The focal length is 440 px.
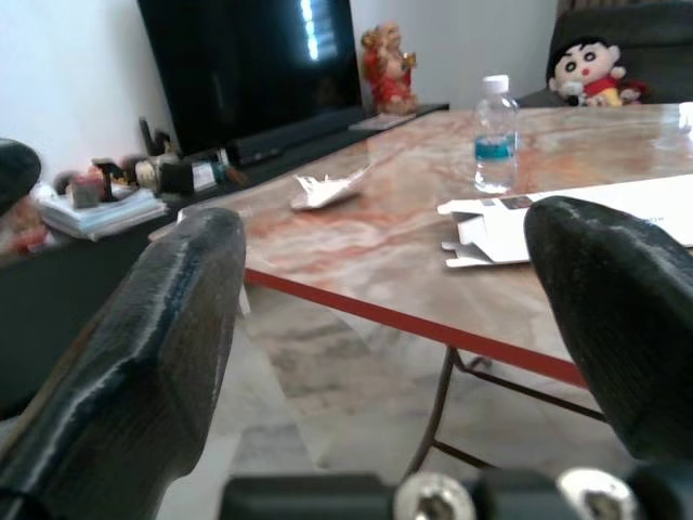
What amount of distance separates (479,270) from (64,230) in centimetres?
117.2

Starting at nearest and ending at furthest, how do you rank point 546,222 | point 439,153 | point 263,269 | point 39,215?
point 546,222, point 263,269, point 439,153, point 39,215

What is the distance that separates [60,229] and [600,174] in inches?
49.75

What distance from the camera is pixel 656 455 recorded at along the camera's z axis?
6.5cm

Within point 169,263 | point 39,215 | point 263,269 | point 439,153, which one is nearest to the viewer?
point 169,263

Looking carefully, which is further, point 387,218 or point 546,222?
point 387,218

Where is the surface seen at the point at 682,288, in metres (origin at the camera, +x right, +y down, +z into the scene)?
(0.046, 0.005, 0.059)

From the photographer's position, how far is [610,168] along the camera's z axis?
57.3 cm

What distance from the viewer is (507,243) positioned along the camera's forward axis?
0.375 metres

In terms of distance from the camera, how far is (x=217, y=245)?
75 mm

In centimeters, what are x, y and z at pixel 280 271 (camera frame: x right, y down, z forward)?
(-6.1, 1.9, 43.4)

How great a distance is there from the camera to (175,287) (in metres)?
0.063

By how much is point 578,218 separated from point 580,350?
2.4cm

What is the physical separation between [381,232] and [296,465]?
0.808 meters

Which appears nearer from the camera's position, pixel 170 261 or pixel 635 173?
pixel 170 261

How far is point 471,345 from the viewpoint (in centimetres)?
30.7

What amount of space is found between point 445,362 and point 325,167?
46.8 centimetres

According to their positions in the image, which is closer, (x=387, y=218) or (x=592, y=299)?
(x=592, y=299)

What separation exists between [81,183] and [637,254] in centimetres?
134.9

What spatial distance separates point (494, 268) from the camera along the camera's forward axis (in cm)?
38.0

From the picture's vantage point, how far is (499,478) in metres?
0.050

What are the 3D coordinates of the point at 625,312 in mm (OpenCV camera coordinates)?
(43, 9, 67)

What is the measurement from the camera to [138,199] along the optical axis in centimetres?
120.5
